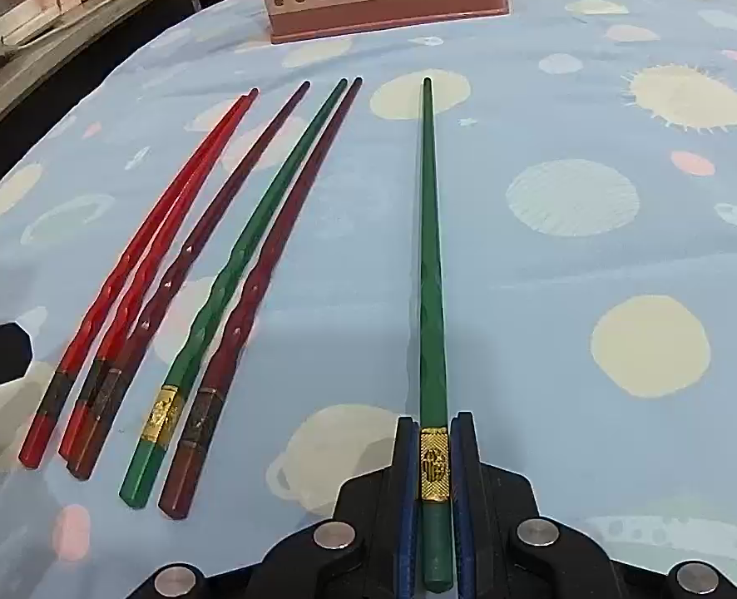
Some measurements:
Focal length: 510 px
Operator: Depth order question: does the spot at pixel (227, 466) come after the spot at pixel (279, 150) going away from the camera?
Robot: no
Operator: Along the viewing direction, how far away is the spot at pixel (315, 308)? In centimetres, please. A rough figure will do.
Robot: about 17 cm
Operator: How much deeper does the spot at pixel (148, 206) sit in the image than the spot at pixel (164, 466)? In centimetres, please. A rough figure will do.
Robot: about 10 cm
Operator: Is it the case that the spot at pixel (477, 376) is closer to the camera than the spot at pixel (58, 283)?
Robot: yes
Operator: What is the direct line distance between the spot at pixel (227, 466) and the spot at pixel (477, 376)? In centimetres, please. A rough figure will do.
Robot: about 7 cm
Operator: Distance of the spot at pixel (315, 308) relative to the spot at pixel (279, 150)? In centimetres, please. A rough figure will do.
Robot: about 11 cm
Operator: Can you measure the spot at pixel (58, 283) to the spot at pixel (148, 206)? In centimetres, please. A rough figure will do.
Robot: about 6 cm
